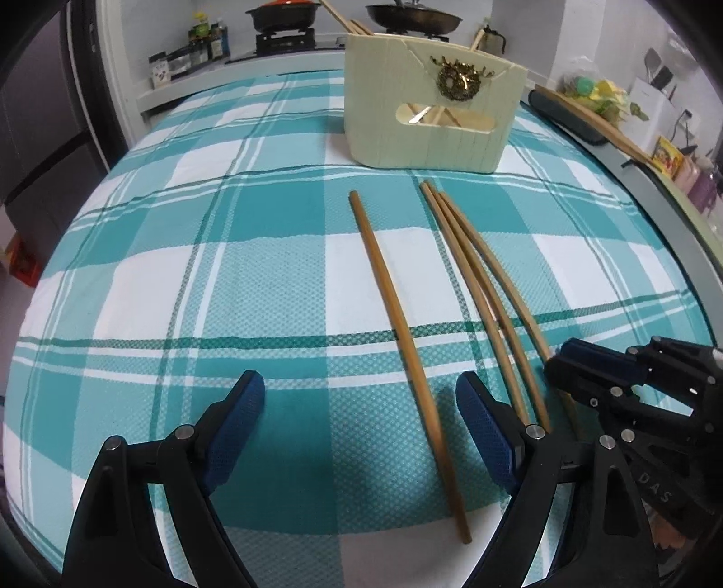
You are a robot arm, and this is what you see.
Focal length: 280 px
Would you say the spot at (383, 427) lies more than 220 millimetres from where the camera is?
no
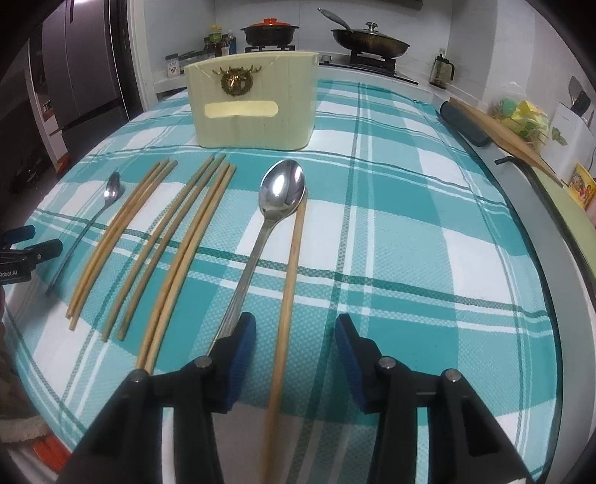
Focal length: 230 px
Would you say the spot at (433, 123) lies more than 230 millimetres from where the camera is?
yes
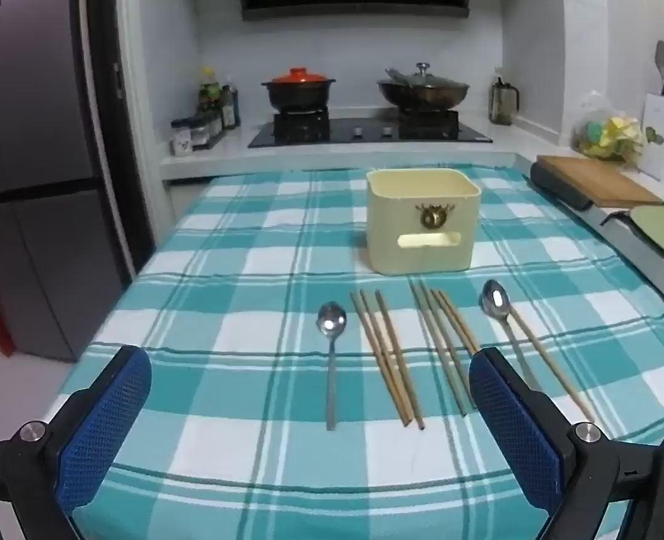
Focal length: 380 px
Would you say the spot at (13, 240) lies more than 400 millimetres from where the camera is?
yes
